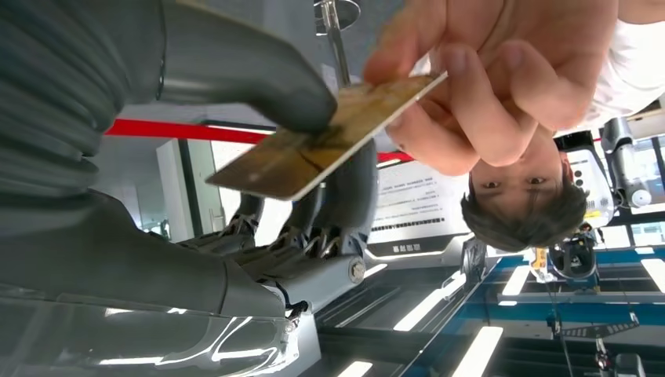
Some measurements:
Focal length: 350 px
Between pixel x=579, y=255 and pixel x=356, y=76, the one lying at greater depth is pixel x=356, y=76.
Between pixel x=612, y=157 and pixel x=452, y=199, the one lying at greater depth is pixel x=452, y=199.
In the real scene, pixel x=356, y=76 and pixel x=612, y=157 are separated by 2.0 m, point to point.
